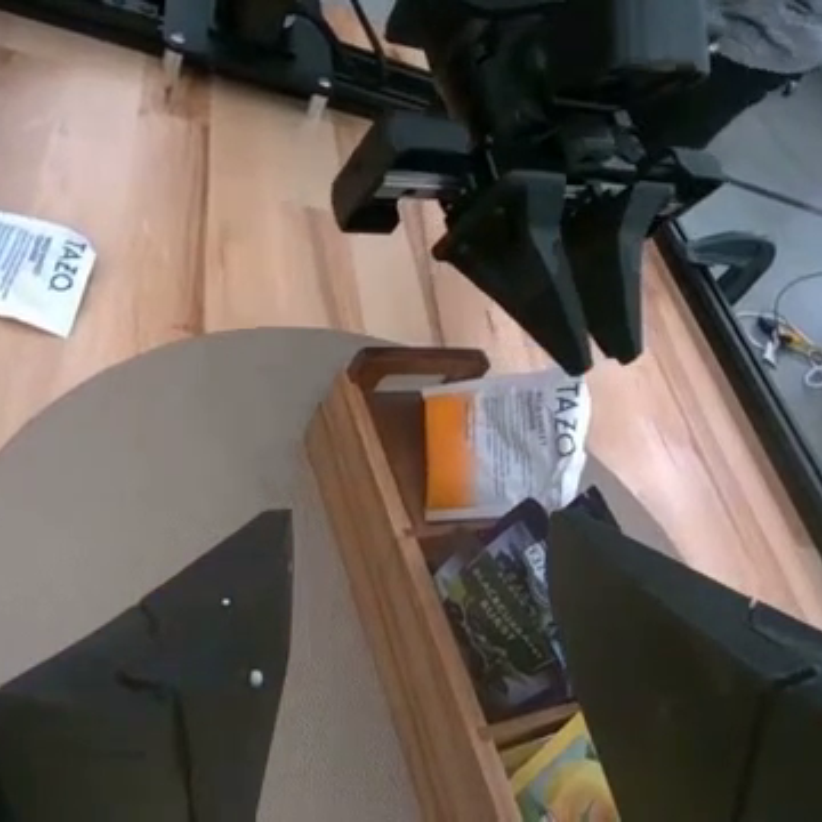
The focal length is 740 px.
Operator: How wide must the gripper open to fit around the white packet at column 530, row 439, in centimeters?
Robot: About 6.6 cm.
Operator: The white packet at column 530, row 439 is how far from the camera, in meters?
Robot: About 0.310 m.
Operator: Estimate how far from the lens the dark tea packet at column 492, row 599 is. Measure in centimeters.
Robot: About 27.3 cm.
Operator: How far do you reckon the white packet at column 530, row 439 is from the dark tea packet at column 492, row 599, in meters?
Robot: About 0.072 m.
